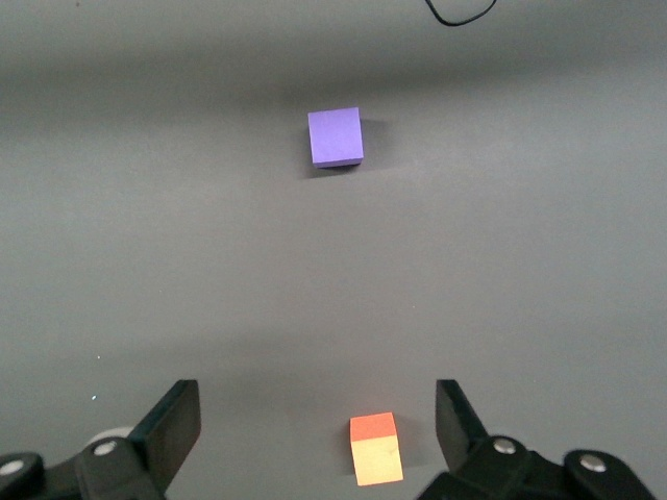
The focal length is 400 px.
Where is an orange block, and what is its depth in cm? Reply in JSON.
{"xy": [373, 436], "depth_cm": 53.3}
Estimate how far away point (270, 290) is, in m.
0.563
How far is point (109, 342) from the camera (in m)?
0.577
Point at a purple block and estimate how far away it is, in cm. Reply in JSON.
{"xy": [337, 146], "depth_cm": 49.0}
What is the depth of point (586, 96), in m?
0.527
